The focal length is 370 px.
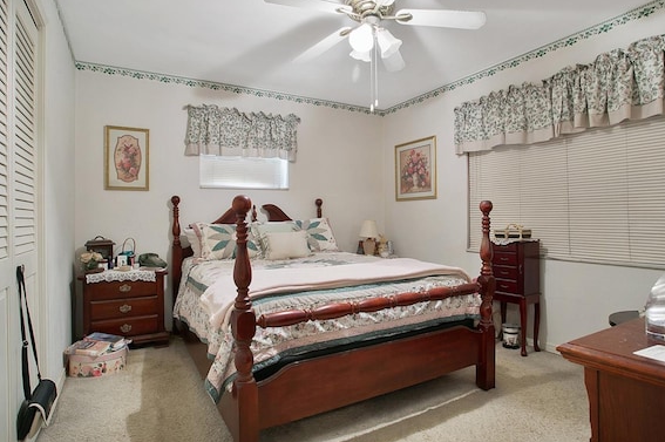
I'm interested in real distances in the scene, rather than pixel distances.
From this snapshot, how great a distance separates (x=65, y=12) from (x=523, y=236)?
3.88 m

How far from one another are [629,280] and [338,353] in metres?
2.25

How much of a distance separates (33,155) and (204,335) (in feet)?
4.54

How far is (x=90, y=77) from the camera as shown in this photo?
3.48 metres

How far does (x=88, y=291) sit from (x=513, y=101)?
398 cm

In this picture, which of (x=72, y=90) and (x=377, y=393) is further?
(x=72, y=90)

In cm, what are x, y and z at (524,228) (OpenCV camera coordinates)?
(173, 6, 334)

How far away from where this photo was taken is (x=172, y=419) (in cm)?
213

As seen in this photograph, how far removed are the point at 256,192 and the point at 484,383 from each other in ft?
9.60

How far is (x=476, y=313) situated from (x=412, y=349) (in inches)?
23.5

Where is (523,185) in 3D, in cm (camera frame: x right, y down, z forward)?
(174, -32, 338)

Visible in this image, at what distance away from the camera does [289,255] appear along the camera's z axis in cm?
346

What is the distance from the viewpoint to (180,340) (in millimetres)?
3537

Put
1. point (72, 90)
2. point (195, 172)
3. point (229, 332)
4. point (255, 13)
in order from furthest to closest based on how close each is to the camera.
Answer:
1. point (195, 172)
2. point (72, 90)
3. point (255, 13)
4. point (229, 332)

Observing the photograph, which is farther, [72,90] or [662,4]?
[72,90]

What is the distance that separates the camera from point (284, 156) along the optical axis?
4.32 meters

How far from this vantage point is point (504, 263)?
3158mm

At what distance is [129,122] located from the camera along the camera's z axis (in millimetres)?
3642

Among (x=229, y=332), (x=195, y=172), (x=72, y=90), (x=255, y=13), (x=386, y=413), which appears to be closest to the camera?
(x=229, y=332)

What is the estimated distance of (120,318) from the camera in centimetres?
320

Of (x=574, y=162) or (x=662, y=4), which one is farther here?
(x=574, y=162)

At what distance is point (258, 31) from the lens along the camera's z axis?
2.88 metres

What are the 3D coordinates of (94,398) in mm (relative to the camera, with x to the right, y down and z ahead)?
(-1510, 1125, 2383)
